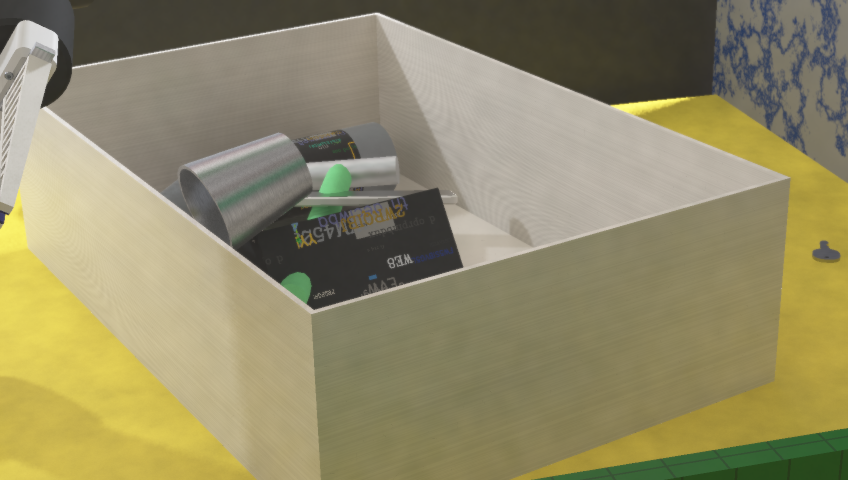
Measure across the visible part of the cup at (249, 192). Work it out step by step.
True size ≈ 6.5 cm
Edge pixels: (232, 148), (264, 228)
Apparent size = √((264 - 232)² + (228 - 148)²) = 86 px
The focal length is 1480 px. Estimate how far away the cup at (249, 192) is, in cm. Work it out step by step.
Distance = focal length · true size / apparent size = 1480 · 6.5 / 86 = 111.9 cm
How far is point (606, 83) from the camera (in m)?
1.838
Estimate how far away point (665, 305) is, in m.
1.067
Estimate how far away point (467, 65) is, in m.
1.429
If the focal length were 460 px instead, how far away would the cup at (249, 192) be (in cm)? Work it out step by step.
Distance = focal length · true size / apparent size = 460 · 6.5 / 86 = 34.8 cm
